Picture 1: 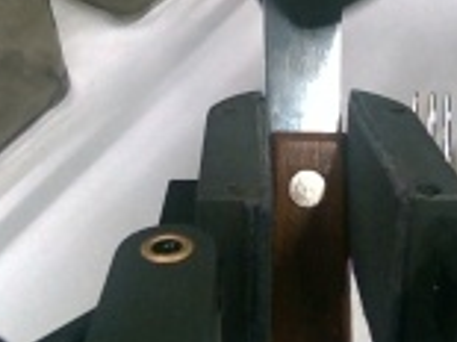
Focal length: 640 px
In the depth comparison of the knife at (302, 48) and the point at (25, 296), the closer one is the knife at (302, 48).
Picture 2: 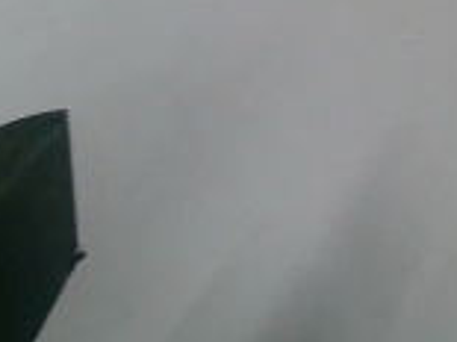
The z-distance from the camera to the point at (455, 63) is 19 centimeters.
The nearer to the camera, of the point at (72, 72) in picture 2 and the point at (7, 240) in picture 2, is the point at (7, 240) in picture 2.
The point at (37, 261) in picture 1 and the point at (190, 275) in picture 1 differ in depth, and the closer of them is the point at (190, 275) in picture 1.
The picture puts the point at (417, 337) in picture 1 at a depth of 8 centimeters.
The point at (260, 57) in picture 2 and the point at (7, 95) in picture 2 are 7 centimeters apart.
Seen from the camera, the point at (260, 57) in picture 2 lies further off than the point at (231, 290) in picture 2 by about 3 centimeters.
